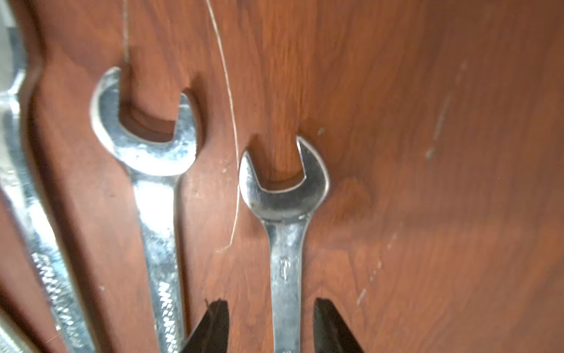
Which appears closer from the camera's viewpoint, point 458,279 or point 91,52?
point 91,52

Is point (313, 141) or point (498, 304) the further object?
point (498, 304)

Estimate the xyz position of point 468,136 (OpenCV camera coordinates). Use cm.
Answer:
(6.4, -1.3, 9.0)

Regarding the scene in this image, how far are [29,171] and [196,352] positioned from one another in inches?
3.55

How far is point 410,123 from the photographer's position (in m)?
0.088

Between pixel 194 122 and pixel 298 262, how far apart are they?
67mm

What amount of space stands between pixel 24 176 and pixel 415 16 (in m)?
0.145

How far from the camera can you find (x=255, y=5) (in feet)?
0.242

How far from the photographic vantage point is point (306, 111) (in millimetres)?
87

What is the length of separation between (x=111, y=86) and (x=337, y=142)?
3.03 inches

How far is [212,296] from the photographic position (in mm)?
129

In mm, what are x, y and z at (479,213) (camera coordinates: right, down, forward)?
(77, 13, 103)

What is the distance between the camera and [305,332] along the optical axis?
0.139 m

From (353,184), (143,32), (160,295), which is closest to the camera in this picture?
(143,32)

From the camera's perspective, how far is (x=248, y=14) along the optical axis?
75 mm

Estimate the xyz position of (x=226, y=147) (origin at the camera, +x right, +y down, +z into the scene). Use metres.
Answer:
(-0.020, -0.010, 0.094)

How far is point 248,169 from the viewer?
0.093 m

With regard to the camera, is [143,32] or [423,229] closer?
[143,32]

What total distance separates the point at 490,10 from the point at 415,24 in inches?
0.80

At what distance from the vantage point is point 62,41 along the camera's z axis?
8.0 cm

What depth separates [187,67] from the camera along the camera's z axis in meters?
0.082

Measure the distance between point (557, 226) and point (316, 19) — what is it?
119 millimetres

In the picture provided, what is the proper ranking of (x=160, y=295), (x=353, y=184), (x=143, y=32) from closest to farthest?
1. (x=143, y=32)
2. (x=353, y=184)
3. (x=160, y=295)
